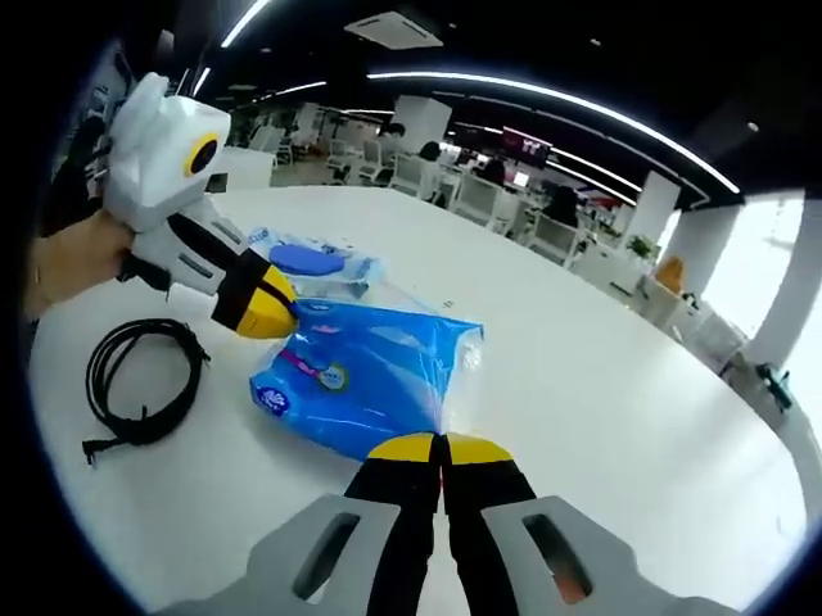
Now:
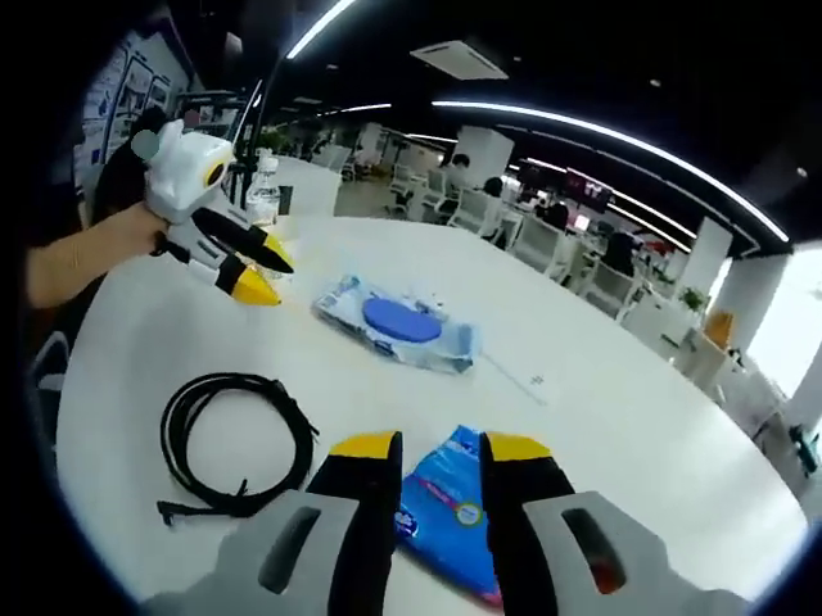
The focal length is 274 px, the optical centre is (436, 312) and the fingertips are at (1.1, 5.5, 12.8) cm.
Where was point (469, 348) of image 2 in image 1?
[365, 273]
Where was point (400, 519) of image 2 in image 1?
[272, 398]
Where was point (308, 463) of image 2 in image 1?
[196, 385]
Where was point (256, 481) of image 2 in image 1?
[154, 406]
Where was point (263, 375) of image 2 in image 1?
[176, 319]
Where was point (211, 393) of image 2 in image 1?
[133, 339]
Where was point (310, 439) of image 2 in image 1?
[200, 364]
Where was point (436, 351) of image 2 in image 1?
[333, 279]
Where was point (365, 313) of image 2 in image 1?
[271, 258]
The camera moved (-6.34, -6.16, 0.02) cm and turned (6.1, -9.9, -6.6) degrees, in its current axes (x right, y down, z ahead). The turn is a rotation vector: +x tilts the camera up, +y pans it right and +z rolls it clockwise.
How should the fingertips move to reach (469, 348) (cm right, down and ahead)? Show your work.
Match in image 1: (365, 273)
Lens distortion: small
Corrected for the turn = (365, 273) rotated by (-6.1, 9.9, 6.6) degrees = (417, 298)
Parallax in x = 417 - 469 = -52 px
Pixels from centre = 417 - 436 = -19 px
Depth = (focal length × move right - pixels from centre × move ahead) / parallax = (274 × (-6.34) - (-19) × 0.02) / (-52) = (-1737.16 - (-0.38)) / (-52) = -1736.78 / (-52) = 33.4 cm
Right of the camera = (x - centre x) × depth / focal length = (469 - 436) × 33.4 / 274 = 4.0 cm
Down from the camera = (y - centre y) × depth / focal length = (348 - 312) × 33.4 / 274 = 4.4 cm
Offset = (right, down, depth) - fingertips = (4.0, 4.4, 33.4) - (1.1, 5.5, 12.8) = (2.9, -1.1, 20.6) cm
Between the fingers? no
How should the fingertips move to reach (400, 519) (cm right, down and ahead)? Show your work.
Match in image 1: (272, 398)
Lens distortion: too large to triangulate
Depth ≈ 13.5 cm
Right of the camera ≈ -2.3 cm
Down from the camera ≈ 13.0 cm
Offset = (right, down, depth) - fingertips = (-2.3, 13.0, 13.5) - (1.1, 5.5, 12.8) = (-3.4, 7.5, 0.7) cm
Between the fingers? no
